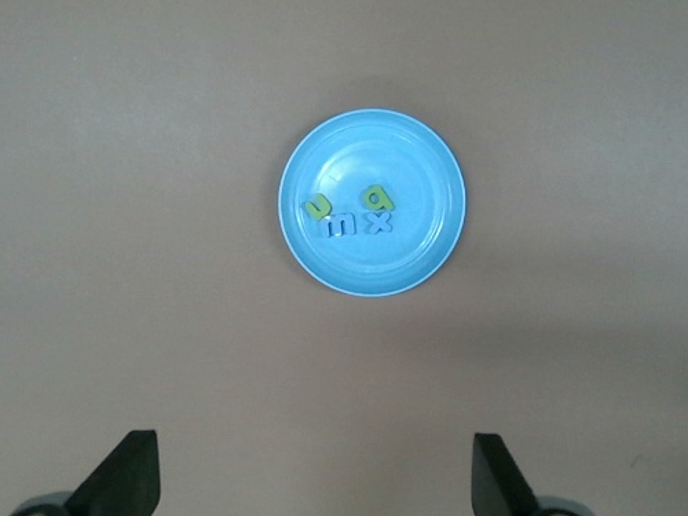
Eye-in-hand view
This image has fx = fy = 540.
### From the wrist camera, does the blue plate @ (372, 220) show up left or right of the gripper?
right

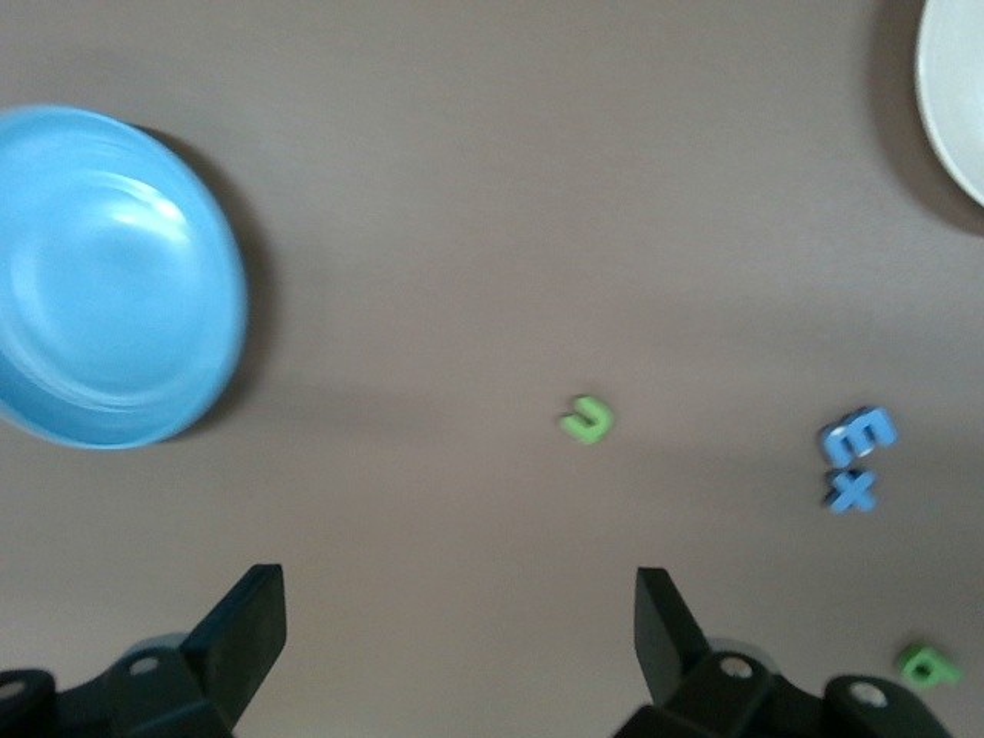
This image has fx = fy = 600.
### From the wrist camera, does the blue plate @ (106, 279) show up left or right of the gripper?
left

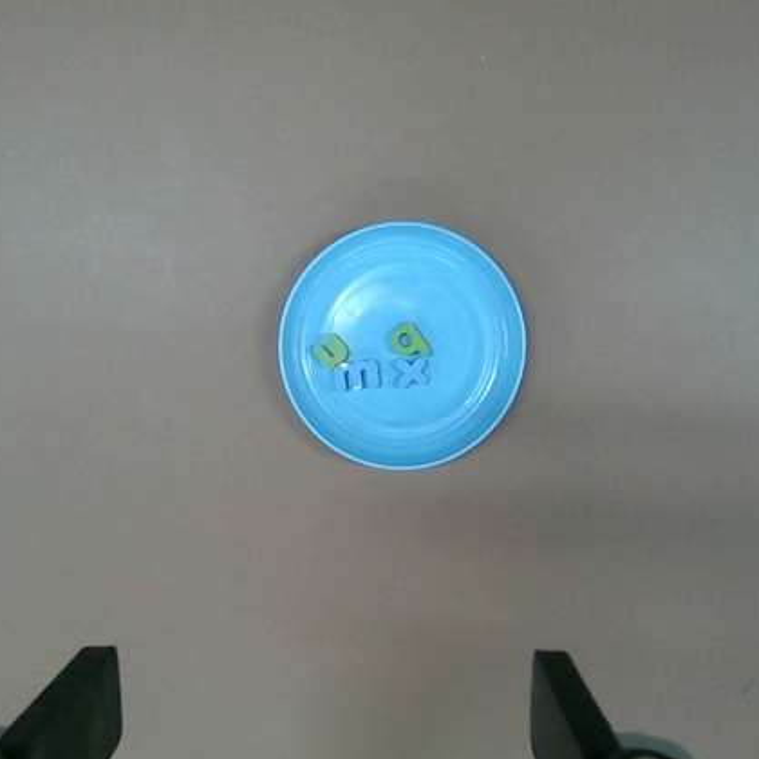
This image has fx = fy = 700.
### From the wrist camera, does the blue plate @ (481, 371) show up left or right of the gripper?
right

